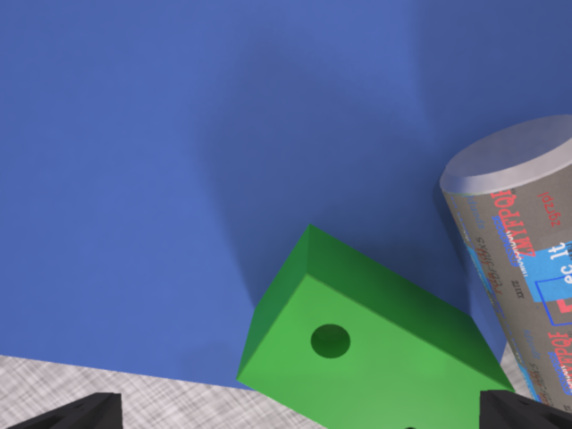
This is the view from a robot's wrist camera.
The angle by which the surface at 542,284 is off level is 29°.
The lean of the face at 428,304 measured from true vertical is 0°.
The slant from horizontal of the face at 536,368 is 60°.
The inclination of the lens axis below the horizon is 72°.
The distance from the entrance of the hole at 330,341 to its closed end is 0.4 inches.
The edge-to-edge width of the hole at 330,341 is 0.5 inches.
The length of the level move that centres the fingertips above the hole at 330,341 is 0.6 inches.
